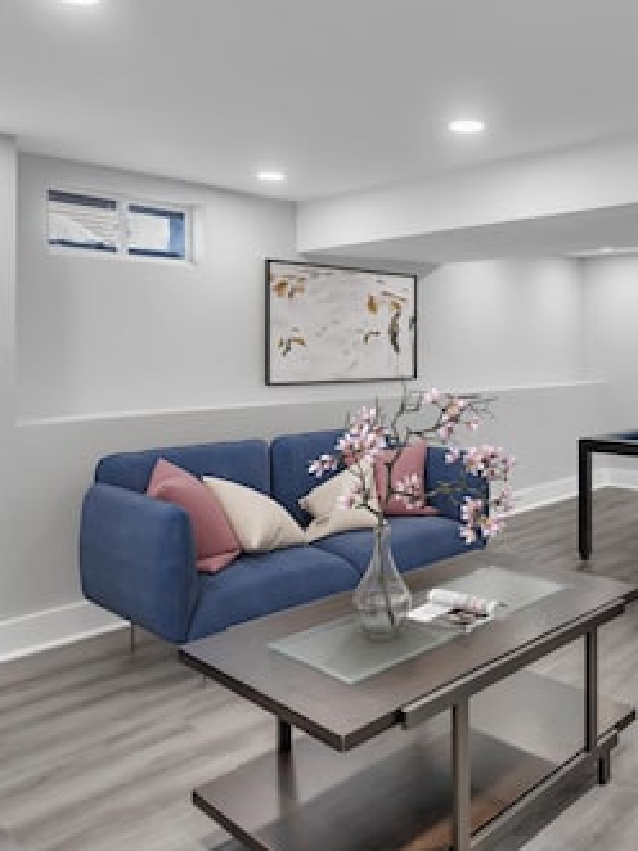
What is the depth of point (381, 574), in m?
2.37
